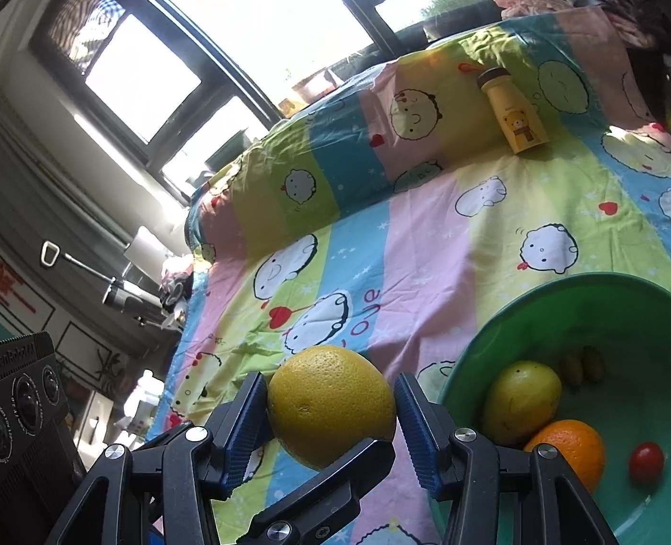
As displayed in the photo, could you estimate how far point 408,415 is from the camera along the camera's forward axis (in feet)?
0.30

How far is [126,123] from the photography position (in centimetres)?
105.1

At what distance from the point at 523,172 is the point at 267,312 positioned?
1.491 ft

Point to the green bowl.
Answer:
(667, 320)

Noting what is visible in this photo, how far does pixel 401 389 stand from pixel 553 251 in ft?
0.82

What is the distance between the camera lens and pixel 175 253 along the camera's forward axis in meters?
1.40

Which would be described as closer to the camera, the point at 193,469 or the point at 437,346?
the point at 193,469

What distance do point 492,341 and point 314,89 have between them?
1.28 metres

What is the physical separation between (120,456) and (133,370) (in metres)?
2.51

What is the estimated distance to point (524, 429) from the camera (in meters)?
0.14

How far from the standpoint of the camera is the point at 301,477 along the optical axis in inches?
9.91

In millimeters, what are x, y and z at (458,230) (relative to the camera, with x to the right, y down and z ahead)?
(156, -56, 350)

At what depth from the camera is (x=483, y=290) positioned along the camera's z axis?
0.27 metres

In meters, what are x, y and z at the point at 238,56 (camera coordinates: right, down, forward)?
(-0.390, -0.915, 0.938)

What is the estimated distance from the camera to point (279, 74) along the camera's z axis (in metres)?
1.03

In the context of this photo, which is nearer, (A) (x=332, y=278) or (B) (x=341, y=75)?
(A) (x=332, y=278)

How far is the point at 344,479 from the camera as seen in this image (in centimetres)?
7.5
